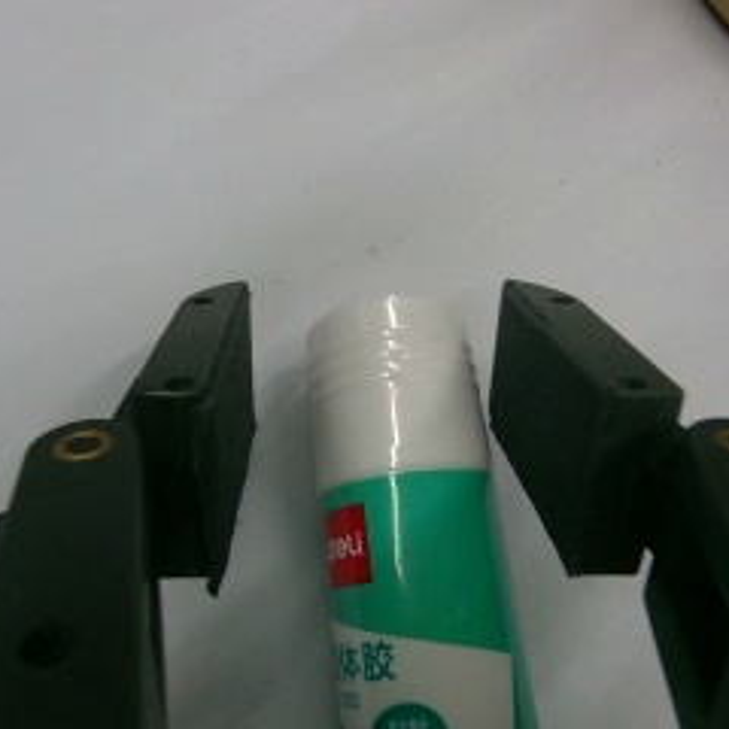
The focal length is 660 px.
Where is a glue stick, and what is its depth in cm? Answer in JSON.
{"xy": [423, 633], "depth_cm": 8.3}
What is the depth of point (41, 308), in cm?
12.1
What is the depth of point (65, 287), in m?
0.123
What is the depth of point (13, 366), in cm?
11.6
